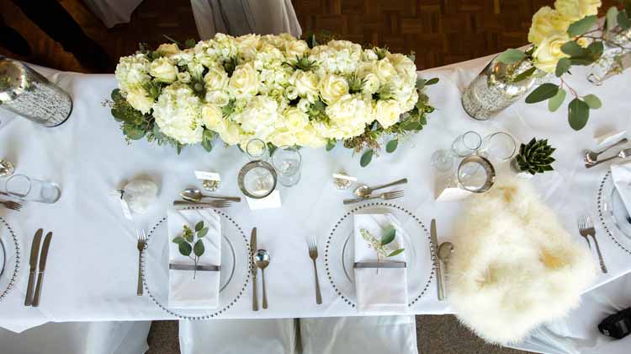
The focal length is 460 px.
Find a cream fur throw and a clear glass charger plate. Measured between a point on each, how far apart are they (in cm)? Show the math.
Cream fur throw: pixel (515, 265), depth ≈ 131.0 cm
Clear glass charger plate: pixel (227, 271), depth ≈ 137.2 cm
Difference in the image plane ≈ 82.8 cm
Depth difference = 137.2 - 131.0 = 6.2 cm
Straight-line distance = sqrt(difference in the image plane^2 + depth difference^2) = sqrt(82.8^2 + 6.2^2) = 83.0 cm
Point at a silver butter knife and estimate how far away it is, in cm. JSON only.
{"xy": [253, 269], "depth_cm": 137.5}
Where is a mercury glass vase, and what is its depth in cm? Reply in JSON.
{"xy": [496, 88], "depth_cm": 129.8}
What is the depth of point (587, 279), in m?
1.326
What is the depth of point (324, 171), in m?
1.438
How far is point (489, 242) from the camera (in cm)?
133.1
